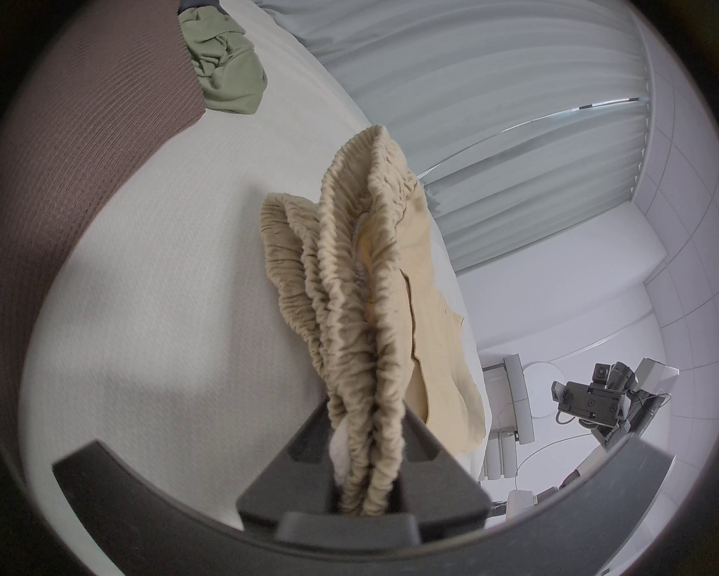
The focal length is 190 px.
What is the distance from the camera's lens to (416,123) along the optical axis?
853 mm

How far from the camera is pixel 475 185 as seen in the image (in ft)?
3.805

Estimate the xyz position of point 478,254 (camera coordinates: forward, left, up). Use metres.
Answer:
(1.823, -1.237, 0.347)

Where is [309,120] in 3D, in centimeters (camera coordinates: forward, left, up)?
(19.1, 6.2, 20.7)

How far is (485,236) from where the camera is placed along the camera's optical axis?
5.302 feet

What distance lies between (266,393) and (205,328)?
0.036 m

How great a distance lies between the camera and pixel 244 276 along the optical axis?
0.082 metres

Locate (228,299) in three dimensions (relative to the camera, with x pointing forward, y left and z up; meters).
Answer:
(0.073, 0.056, -0.005)

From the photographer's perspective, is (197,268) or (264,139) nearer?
(197,268)

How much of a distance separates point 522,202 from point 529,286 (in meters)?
0.903

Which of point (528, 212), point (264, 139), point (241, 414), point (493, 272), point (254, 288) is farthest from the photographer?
point (493, 272)

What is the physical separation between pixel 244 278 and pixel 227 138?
9.7 centimetres

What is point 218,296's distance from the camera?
0.069 m

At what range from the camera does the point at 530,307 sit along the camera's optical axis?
1.617m

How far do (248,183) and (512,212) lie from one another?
6.441 feet

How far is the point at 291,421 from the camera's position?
0.075 meters

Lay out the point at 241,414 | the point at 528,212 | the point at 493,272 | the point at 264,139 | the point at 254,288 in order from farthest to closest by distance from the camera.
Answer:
the point at 493,272, the point at 528,212, the point at 264,139, the point at 254,288, the point at 241,414

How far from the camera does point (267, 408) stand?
2.71 inches

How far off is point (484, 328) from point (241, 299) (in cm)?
230.5

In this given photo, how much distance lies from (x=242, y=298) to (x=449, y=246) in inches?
76.43

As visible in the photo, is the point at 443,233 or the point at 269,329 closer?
the point at 269,329

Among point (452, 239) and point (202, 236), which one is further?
point (452, 239)

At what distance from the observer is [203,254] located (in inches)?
2.69
